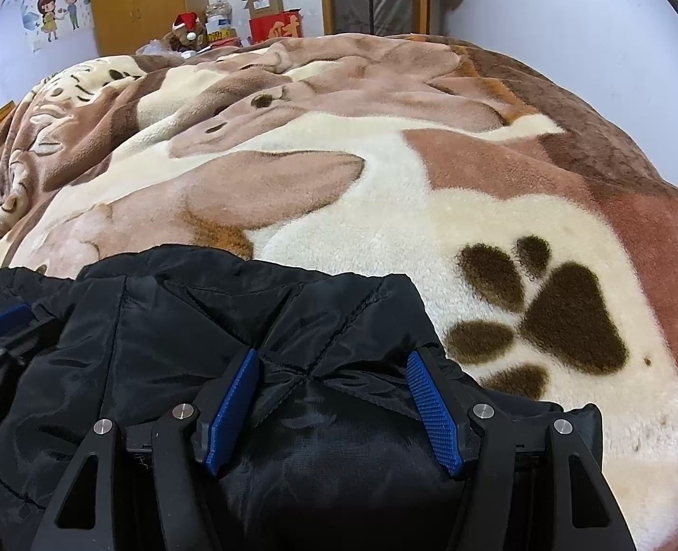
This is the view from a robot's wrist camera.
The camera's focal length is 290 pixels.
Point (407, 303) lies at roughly 0.122 m from the camera.
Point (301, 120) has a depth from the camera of 0.298 m.
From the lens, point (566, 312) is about 0.129 m away.
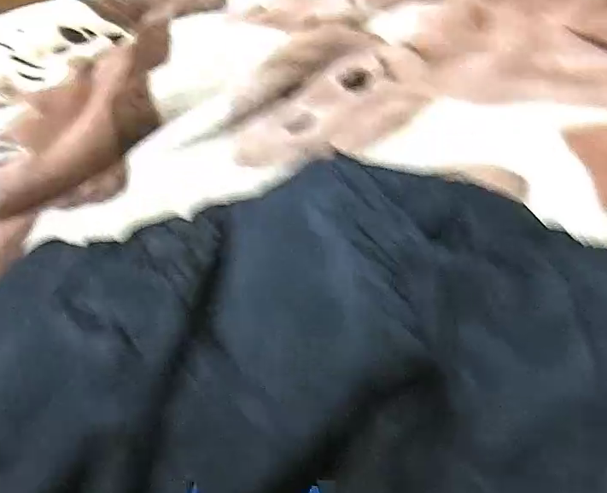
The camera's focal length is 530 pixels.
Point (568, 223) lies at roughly 0.310 m from the camera.
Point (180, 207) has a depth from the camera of 0.484 m.
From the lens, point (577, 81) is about 0.429 m away.
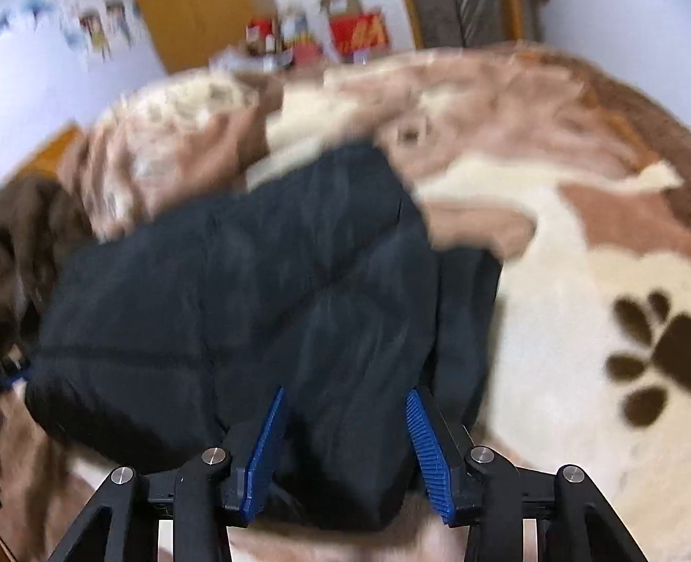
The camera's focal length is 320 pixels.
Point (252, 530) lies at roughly 0.170 m from the camera.
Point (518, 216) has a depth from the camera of 0.274 m.
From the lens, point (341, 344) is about 0.148 m away.
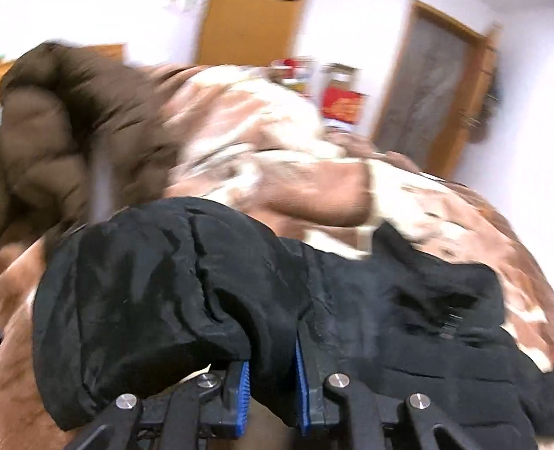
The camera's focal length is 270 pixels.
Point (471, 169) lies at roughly 2.105 m from the camera.
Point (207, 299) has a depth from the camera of 0.092 m.
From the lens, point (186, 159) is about 0.596 m away.
